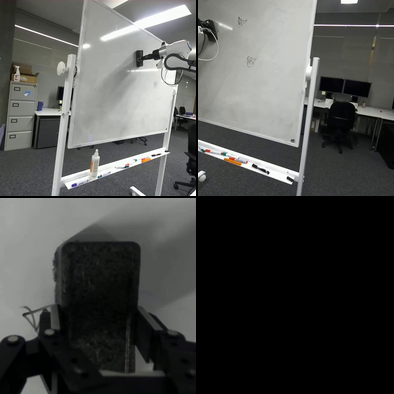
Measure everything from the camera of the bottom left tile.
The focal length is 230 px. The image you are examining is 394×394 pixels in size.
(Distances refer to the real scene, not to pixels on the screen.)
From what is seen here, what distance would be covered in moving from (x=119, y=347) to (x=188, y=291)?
91 mm

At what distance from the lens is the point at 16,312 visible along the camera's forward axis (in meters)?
0.192

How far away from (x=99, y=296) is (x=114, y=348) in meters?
0.036

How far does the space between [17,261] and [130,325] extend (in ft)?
0.327

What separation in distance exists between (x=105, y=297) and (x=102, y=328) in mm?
20

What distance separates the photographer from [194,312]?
223 mm

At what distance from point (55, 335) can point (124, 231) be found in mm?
110

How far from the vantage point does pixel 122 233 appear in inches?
7.56

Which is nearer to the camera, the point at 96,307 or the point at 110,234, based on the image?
the point at 96,307

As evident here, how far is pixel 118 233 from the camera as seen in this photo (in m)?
0.191

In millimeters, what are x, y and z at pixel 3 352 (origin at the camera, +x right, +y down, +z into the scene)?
(-43, 26, 102)

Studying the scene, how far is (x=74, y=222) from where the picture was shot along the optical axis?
182 mm

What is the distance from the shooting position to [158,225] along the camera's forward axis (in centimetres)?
19.6

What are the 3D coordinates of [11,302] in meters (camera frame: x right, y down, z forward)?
(-0.073, 0.005, 0.189)

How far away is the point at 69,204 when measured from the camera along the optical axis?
0.178 metres

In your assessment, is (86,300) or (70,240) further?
(70,240)

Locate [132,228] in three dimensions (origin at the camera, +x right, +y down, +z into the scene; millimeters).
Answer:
(26, -53, 192)

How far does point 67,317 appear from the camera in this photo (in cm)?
15.1

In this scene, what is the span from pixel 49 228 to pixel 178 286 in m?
0.119

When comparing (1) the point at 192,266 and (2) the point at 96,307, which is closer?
(2) the point at 96,307

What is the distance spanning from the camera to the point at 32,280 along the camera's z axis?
187 millimetres
